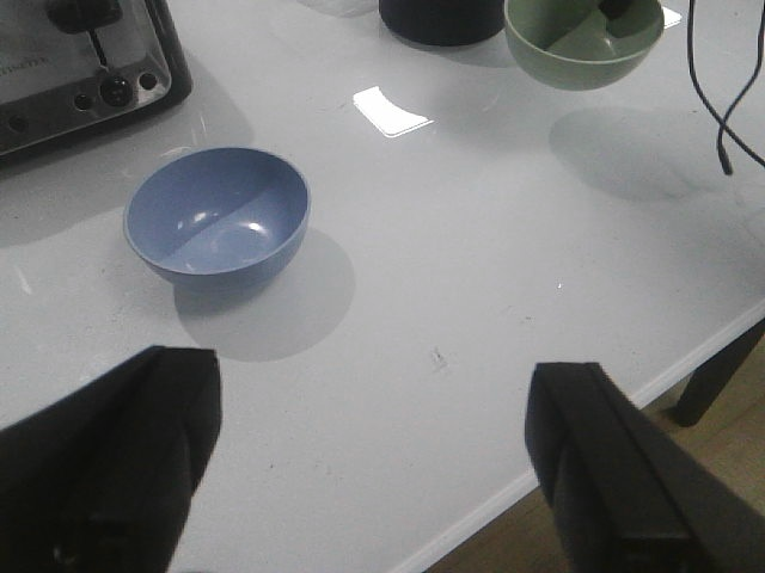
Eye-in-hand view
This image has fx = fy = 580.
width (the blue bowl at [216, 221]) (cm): 13
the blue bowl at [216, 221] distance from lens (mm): 490
